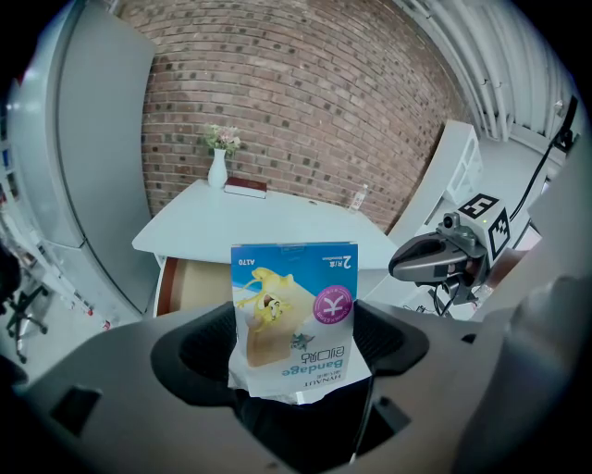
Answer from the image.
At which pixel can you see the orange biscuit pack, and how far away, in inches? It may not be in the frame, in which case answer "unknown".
unknown
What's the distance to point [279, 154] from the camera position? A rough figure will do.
Depth: 31 inches.
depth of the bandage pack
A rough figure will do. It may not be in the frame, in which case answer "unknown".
Its depth is about 3 inches.
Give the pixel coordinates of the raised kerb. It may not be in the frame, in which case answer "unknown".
unknown
